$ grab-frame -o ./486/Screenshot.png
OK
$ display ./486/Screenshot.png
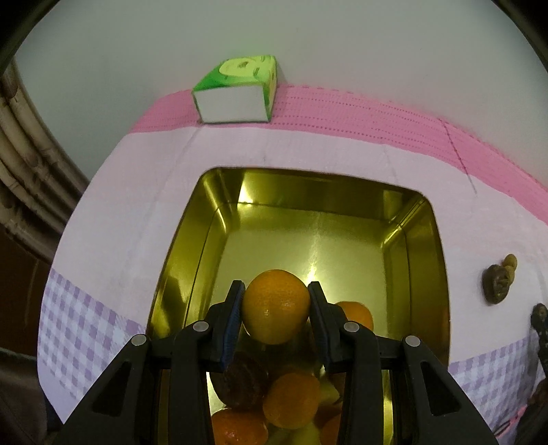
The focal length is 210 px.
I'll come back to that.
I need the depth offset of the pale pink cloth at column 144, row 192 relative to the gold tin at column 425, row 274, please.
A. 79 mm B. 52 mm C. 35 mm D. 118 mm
A.
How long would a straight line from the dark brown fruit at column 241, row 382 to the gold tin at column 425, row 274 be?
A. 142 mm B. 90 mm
A.
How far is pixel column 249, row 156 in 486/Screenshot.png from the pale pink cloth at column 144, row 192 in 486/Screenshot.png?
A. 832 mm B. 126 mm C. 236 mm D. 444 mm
B.
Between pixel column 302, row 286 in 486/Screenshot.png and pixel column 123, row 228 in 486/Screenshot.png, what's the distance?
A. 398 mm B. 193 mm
B.
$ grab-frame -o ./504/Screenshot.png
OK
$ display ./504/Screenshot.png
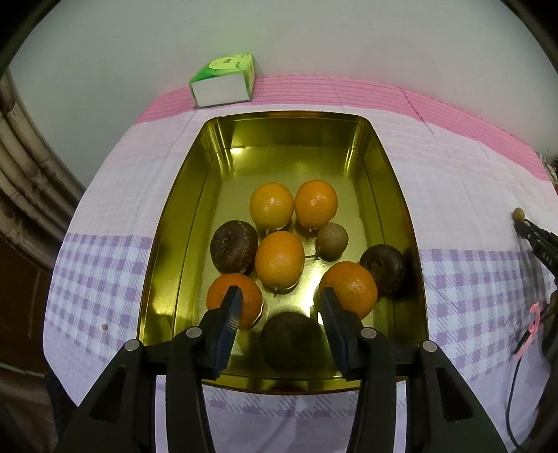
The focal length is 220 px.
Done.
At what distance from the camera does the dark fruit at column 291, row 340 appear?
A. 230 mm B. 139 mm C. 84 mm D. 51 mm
B.
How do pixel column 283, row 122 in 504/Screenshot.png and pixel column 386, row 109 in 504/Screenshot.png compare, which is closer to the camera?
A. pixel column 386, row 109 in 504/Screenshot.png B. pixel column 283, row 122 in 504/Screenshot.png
B.
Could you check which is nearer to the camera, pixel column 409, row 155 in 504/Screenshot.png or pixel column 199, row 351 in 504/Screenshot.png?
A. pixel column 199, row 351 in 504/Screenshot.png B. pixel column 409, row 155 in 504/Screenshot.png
A.
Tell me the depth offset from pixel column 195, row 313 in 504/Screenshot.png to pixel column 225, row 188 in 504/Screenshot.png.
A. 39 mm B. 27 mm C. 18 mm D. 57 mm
D.
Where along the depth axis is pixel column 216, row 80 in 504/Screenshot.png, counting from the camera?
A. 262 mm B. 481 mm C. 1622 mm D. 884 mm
A.
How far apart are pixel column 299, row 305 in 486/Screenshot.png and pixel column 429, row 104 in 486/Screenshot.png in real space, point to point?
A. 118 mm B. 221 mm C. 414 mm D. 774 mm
C.
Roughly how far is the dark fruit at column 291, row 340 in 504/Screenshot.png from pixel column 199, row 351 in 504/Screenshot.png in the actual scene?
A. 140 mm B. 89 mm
B.
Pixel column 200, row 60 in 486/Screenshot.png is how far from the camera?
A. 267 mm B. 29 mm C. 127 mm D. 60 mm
A.
